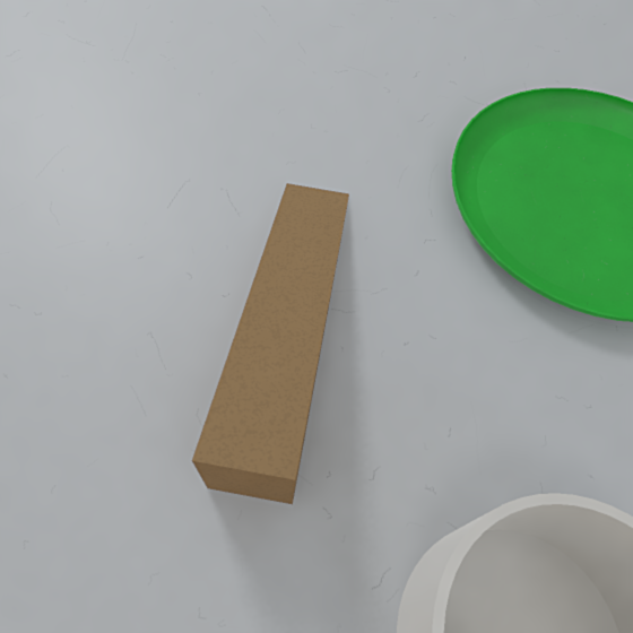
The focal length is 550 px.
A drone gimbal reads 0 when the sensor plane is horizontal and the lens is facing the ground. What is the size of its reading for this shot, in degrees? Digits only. 29
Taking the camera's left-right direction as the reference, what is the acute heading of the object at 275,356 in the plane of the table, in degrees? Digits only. 80
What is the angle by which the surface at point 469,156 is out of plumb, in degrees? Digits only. 68
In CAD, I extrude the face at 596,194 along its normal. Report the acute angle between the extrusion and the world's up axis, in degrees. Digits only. 0
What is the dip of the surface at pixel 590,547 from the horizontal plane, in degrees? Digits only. 89
